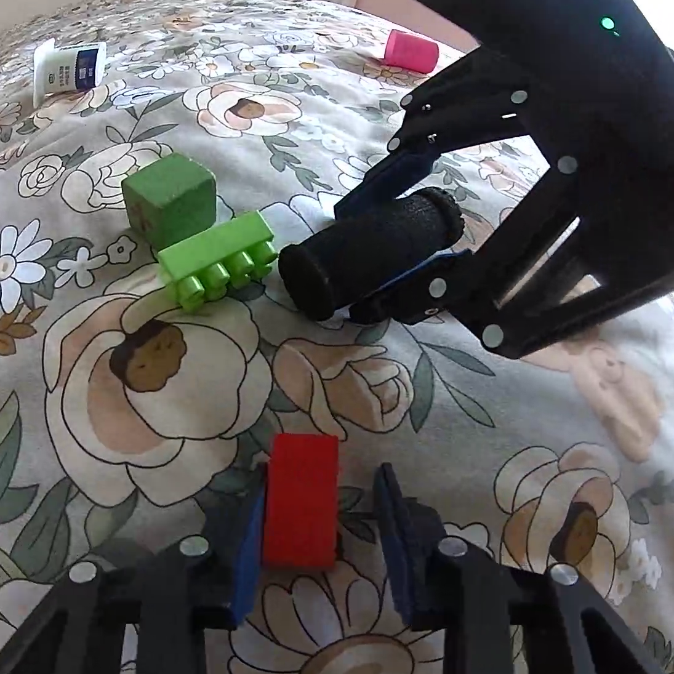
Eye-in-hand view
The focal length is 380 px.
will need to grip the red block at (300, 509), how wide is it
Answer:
About 0.019 m
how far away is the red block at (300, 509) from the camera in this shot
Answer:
About 0.098 m
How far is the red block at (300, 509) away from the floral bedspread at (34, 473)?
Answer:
About 0.090 m
